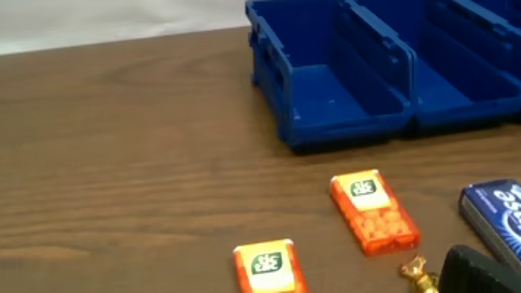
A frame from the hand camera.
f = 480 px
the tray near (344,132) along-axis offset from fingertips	10.3 inches
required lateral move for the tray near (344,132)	right
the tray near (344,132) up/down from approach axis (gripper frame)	4.7 inches down
